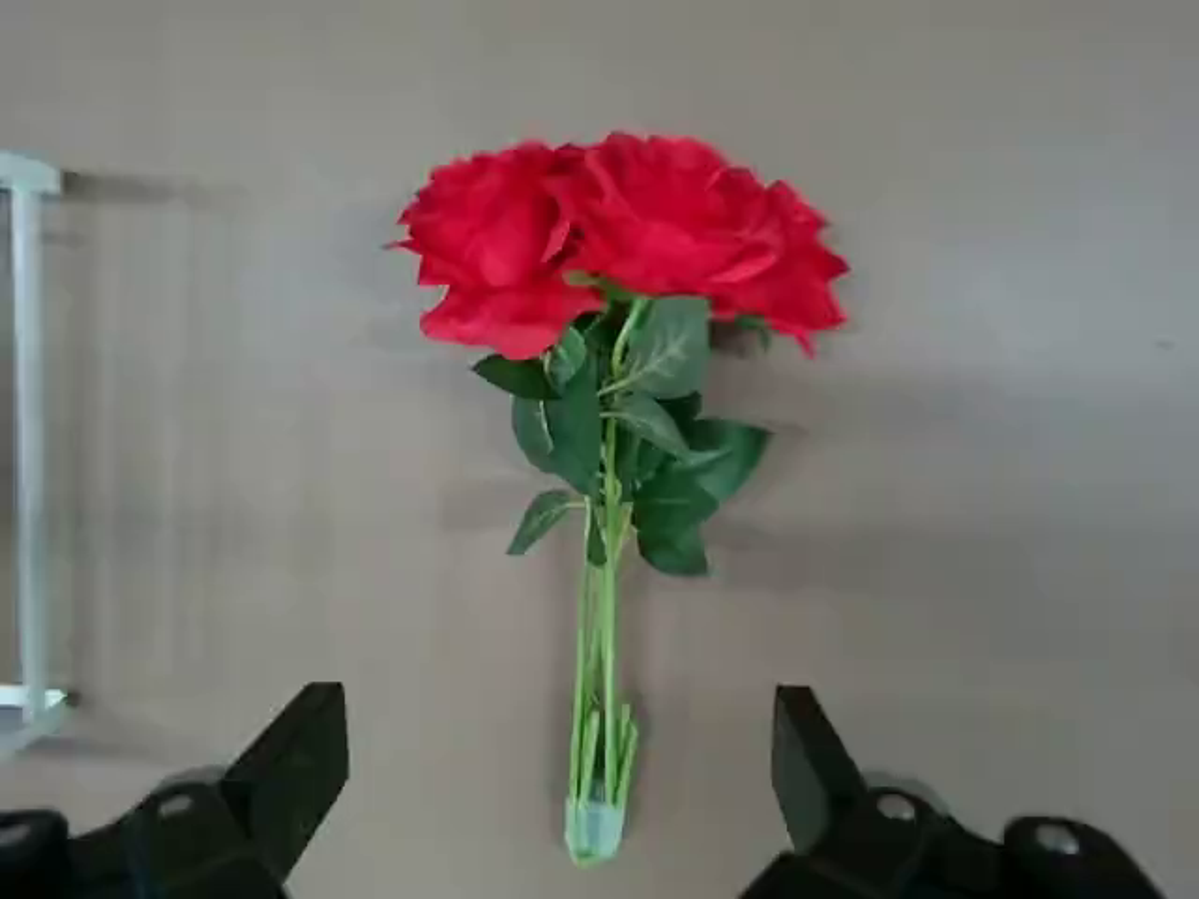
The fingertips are 248 mm off the table.
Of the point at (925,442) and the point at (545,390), the point at (545,390) is higher.
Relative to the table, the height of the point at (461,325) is 74 mm.
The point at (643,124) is 0 mm above the table.
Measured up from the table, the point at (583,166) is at 101 mm.
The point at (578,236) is 94 mm above the table.
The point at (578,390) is 73 mm above the table.
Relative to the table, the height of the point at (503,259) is 87 mm.
